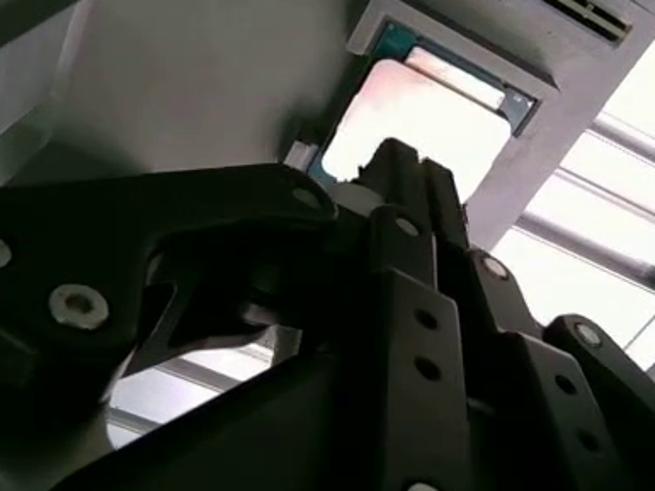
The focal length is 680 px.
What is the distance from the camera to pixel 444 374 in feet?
0.281

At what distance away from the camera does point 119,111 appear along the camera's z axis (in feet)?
0.669

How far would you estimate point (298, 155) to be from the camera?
19.4cm

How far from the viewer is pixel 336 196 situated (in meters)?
0.132

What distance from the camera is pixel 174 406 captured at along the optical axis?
0.283m

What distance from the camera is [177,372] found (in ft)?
0.898

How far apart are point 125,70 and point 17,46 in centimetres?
4.0

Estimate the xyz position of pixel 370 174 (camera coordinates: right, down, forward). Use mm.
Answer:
(10, -17, 157)

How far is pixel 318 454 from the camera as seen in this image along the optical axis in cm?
7.5

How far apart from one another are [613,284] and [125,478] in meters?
0.208

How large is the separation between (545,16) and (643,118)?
2.45 inches

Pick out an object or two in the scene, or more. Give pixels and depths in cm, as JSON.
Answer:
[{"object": "cpu", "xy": [427, 124], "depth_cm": 18.2}]

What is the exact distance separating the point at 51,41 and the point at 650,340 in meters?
0.223

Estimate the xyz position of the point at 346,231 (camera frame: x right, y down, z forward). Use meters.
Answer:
(0.003, -0.002, 0.120)

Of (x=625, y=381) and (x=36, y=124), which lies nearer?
(x=625, y=381)

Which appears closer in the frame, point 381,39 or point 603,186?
point 381,39

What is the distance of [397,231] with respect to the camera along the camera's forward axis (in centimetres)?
11.9

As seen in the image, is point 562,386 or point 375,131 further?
point 375,131
